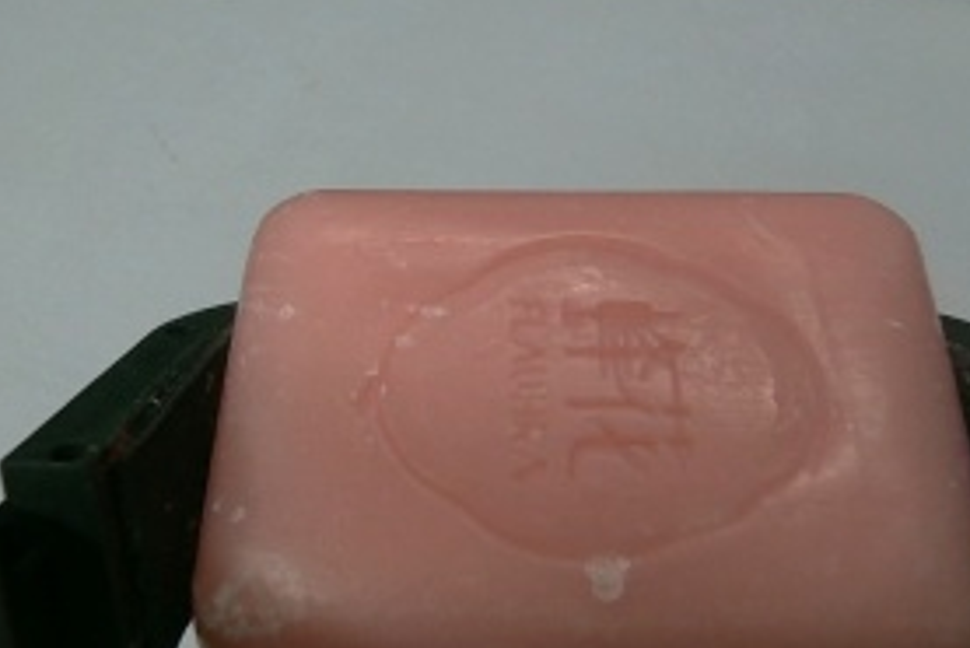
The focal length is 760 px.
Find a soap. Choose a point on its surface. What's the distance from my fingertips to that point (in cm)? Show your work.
Where the fingertips would meet: pixel (563, 362), depth ≈ 11.2 cm
Soap: pixel (593, 460), depth ≈ 7.2 cm
Forward = object depth − fingertip depth = 7.2 − 11.2 = -4.0 cm
Right of the fingertips ≈ 0.0 cm
Down from the fingertips ≈ 0.7 cm
Distance = √(forward² + right² + down²) = √((-4.0)² + 0.0² + 0.7²) = 4.1 cm
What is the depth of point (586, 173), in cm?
29.4
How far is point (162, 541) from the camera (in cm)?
7.2
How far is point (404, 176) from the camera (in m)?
0.308
